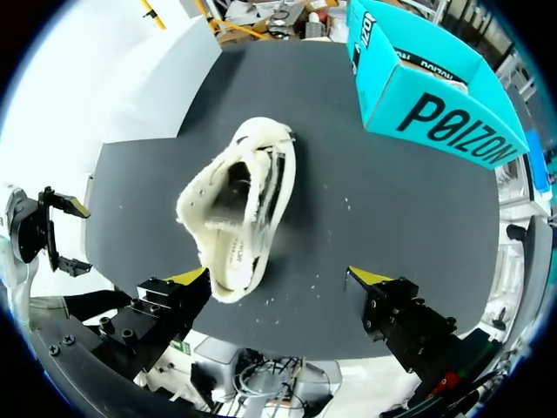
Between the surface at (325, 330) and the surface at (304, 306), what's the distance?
6 centimetres

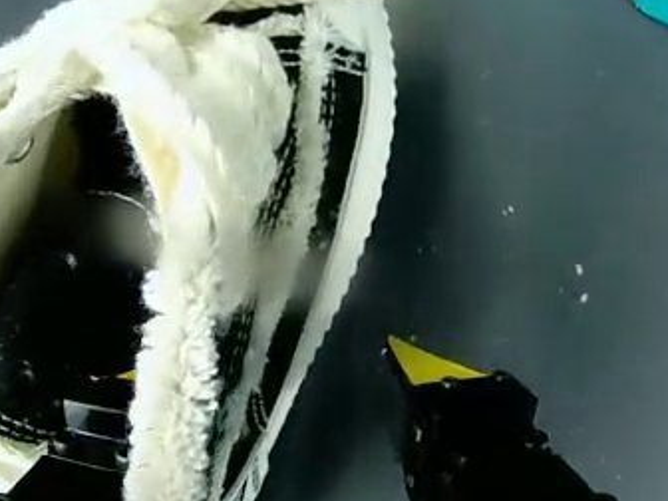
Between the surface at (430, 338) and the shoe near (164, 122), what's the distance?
11 centimetres

